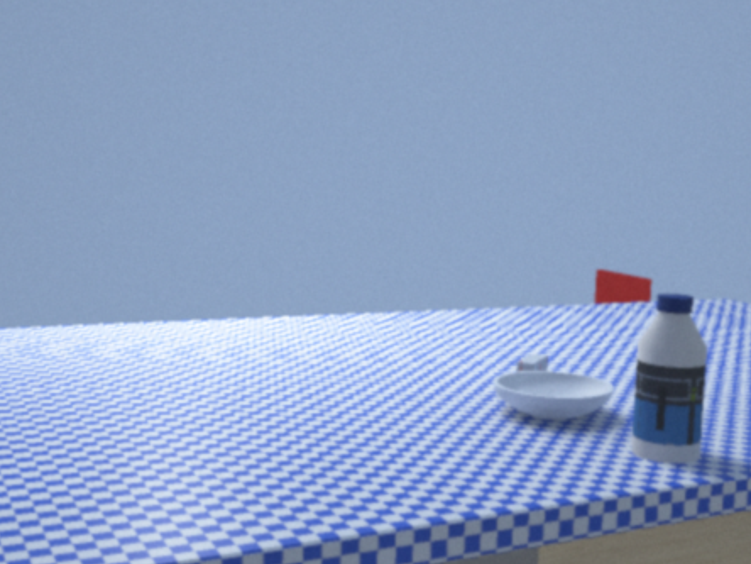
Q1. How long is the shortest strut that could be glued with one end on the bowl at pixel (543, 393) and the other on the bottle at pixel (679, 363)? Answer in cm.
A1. 6.2

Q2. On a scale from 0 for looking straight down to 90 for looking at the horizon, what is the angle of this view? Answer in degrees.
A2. 83

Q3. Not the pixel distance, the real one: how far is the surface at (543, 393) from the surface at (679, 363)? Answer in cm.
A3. 22.4

